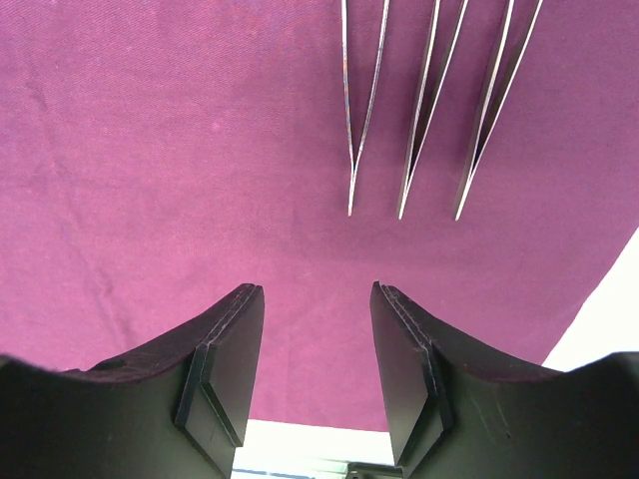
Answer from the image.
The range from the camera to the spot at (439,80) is 16.1 centimeters.
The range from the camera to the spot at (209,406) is 8.1 centimeters.
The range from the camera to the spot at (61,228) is 22.4 centimeters.
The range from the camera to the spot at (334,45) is 15.7 centimeters.
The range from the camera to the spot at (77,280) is 25.1 centimeters.
